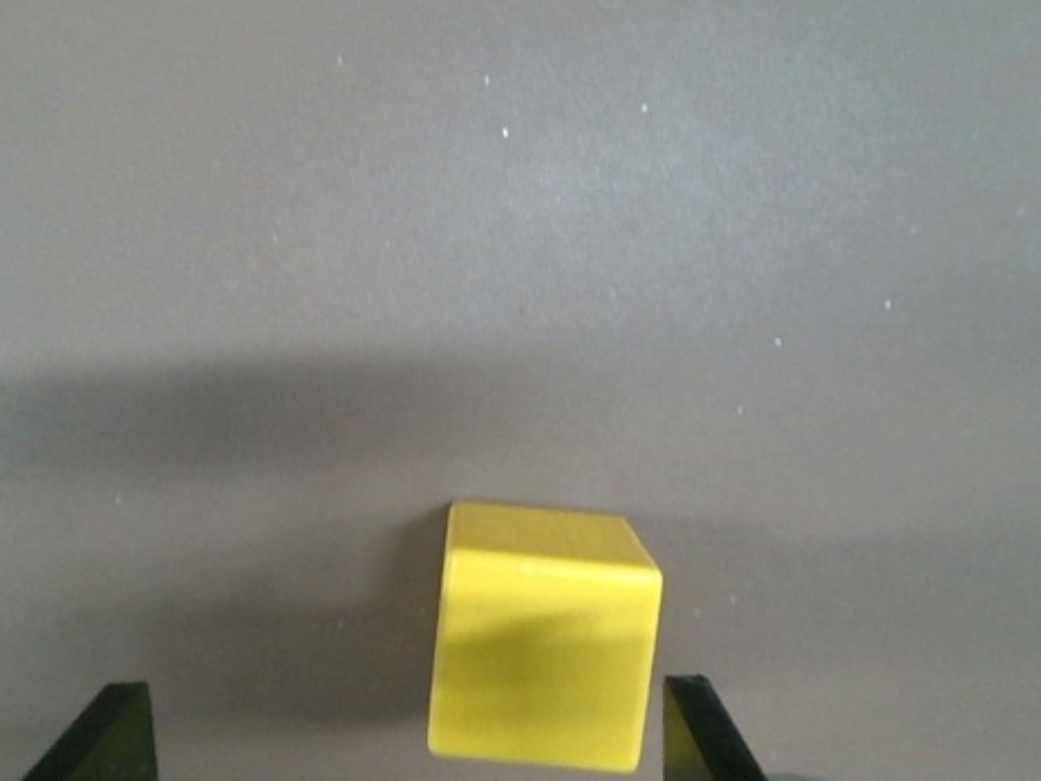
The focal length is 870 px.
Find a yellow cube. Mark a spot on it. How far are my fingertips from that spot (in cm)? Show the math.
Where the fingertips would meet: pixel (409, 701), depth ~ 16.4 cm
Yellow cube: pixel (547, 627), depth ~ 19.2 cm
Ahead = object depth - fingertip depth = 19.2 - 16.4 = 2.8 cm
Right of the fingertips ~ 2.9 cm
Down from the fingertips ~ -0.6 cm
Total distance = sqrt(ahead**2 + right**2 + down**2) = sqrt(2.8**2 + 2.9**2 + (-0.6)**2) = 4.1 cm
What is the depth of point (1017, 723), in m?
0.245
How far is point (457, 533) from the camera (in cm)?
20.7
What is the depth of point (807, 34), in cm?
22.2
